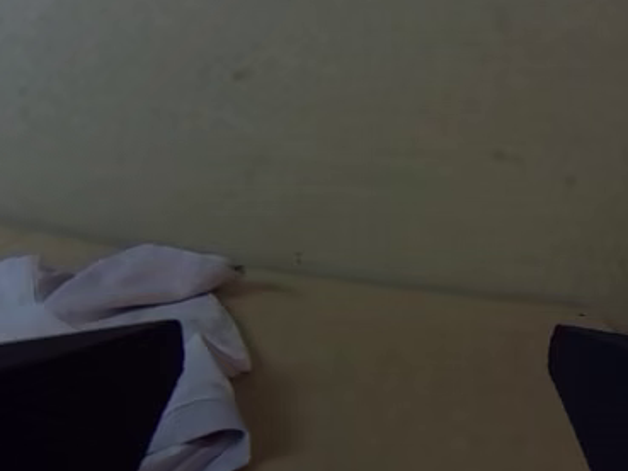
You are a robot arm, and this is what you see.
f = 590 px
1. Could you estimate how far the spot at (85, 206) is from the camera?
I'd estimate 597 millimetres.
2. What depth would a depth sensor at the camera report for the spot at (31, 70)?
It's roughly 566 millimetres from the lens.
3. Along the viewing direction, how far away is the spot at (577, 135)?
I'd estimate 526 millimetres.
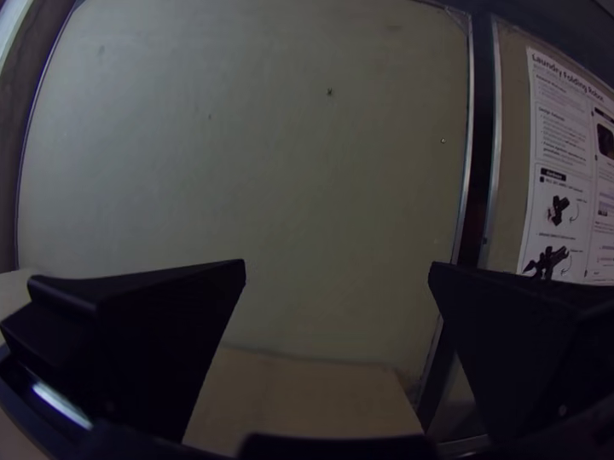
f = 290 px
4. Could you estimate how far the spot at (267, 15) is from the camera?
I'd estimate 646 millimetres.
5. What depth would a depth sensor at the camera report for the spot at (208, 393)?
It's roughly 477 millimetres from the lens.
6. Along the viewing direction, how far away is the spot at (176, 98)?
I'd estimate 669 millimetres.
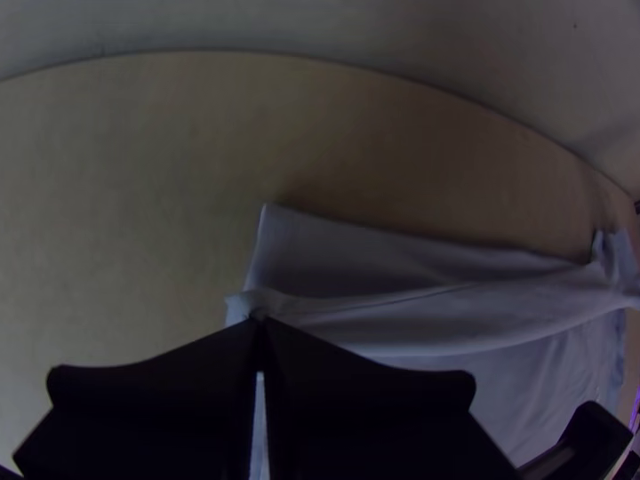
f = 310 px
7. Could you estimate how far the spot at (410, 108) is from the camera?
I'd estimate 249 millimetres.
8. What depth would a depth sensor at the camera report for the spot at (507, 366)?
It's roughly 200 millimetres from the lens.
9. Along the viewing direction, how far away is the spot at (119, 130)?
I'd estimate 175 millimetres.
